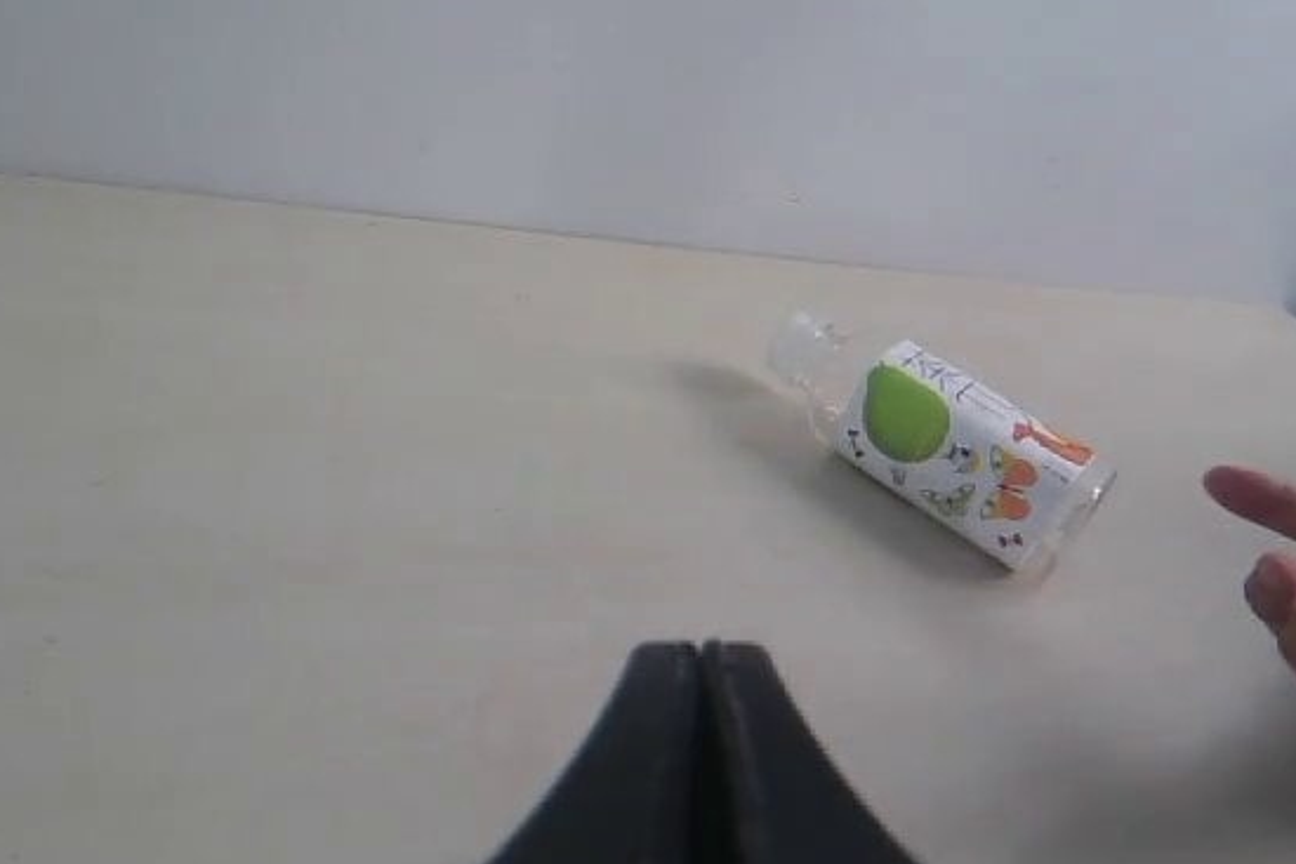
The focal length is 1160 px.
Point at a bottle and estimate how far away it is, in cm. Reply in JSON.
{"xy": [903, 413], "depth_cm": 56.5}
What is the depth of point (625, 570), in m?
0.476
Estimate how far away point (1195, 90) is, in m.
0.824
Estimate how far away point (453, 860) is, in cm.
34.9
